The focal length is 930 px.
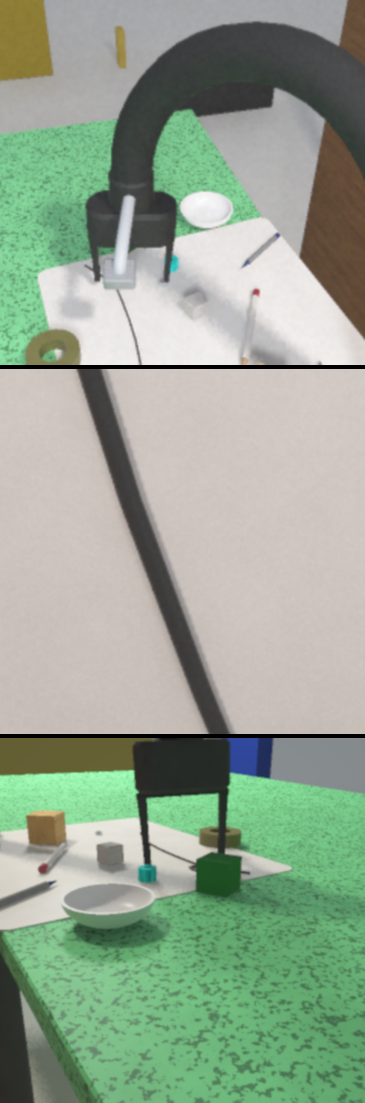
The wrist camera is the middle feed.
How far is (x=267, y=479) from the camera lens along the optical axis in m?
0.131

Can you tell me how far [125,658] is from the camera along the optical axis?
142 millimetres

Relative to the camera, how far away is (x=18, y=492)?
0.428 feet

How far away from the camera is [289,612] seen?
0.140 meters
